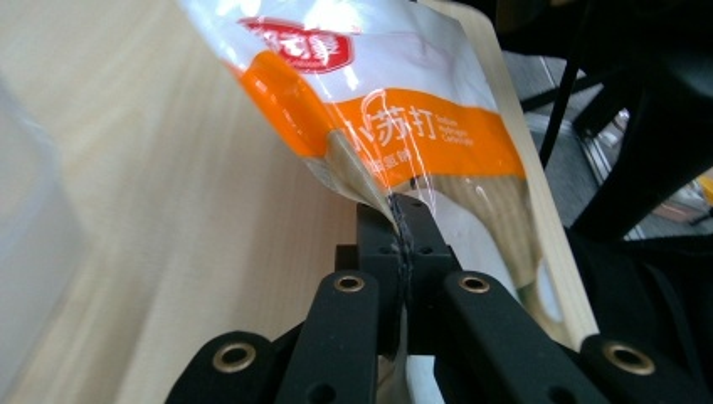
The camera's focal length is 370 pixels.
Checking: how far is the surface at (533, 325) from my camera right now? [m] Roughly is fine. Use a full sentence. The surface at (533, 325) has a depth from the camera of 0.06 meters.
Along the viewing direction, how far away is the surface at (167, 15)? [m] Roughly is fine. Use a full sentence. The distance between the lens and the surface at (167, 15) is 0.25 meters.
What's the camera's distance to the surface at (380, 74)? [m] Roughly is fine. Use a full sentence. From the lens, the surface at (380, 74) is about 0.13 meters away.
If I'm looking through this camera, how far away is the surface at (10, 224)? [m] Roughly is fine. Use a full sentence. Measured from the camera, the surface at (10, 224) is 0.15 meters away.
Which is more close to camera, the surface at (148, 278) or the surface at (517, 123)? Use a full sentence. Of the surface at (148, 278) and the surface at (517, 123), the one in front from the camera's view is the surface at (148, 278).
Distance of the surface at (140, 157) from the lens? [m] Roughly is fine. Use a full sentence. In camera coordinates, the surface at (140, 157) has a depth of 0.18 meters.
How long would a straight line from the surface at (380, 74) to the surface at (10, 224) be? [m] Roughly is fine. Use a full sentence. Between the surface at (380, 74) and the surface at (10, 224), the distance is 0.16 meters.
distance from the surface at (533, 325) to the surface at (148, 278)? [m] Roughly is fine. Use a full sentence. The surface at (533, 325) and the surface at (148, 278) are 0.14 meters apart.
